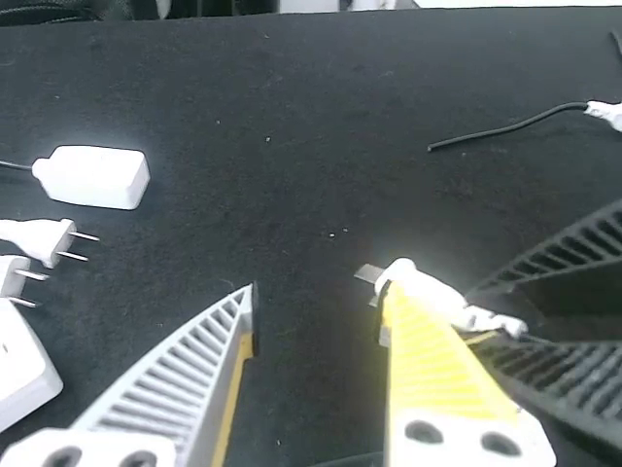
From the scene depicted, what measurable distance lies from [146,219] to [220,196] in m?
0.04

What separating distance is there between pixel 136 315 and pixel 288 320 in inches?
2.87

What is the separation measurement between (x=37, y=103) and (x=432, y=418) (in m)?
0.34

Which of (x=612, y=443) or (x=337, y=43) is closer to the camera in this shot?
(x=612, y=443)

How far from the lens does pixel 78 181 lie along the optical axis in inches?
9.52

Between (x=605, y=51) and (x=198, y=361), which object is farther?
(x=605, y=51)

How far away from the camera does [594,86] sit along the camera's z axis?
1.289 ft

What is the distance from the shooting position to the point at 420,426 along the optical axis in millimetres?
76

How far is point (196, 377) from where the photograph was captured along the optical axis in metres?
0.09

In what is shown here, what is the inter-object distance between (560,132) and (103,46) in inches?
14.81

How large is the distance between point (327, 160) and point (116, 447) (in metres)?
0.25

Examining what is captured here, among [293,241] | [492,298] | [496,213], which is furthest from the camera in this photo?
[496,213]

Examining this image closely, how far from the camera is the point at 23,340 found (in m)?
0.18

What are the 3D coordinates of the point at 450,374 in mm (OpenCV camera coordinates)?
(30, 29, 87)

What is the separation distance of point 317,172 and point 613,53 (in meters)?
0.36

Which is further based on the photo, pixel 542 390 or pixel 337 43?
pixel 337 43

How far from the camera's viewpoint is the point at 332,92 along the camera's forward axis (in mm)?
354

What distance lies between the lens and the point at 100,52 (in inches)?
14.49

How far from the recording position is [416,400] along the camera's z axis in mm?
82

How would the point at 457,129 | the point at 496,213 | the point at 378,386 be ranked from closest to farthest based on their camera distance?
the point at 378,386
the point at 496,213
the point at 457,129

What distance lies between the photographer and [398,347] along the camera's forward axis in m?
0.10

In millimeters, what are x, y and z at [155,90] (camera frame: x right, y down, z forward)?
(-110, -103, 337)

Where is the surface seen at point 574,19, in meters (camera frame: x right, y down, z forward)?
(0.303, -0.227, 0.485)
